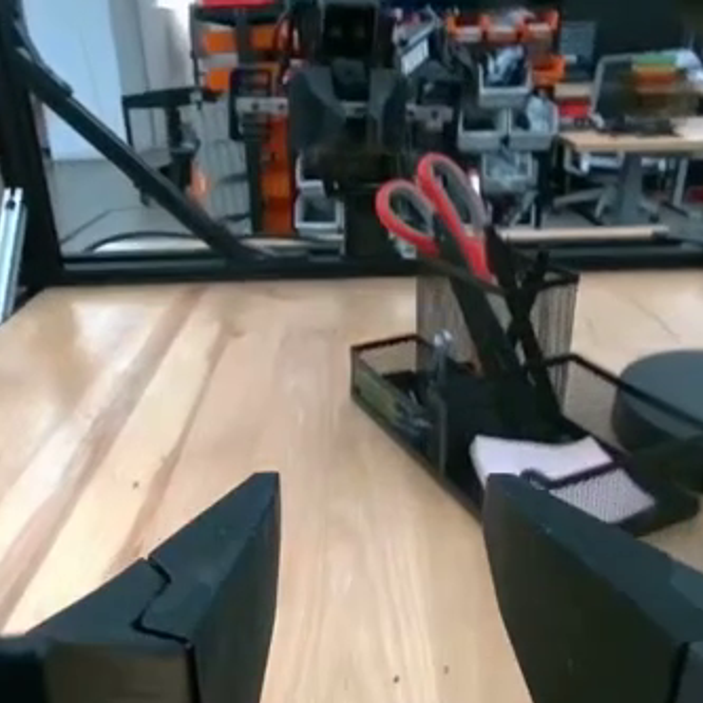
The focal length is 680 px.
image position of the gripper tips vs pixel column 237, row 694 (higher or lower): Higher.
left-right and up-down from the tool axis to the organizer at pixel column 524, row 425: 0.114 m right, 0.111 m down.
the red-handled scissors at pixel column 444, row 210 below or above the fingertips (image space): Above.
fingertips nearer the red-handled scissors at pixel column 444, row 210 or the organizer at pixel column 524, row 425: The organizer.
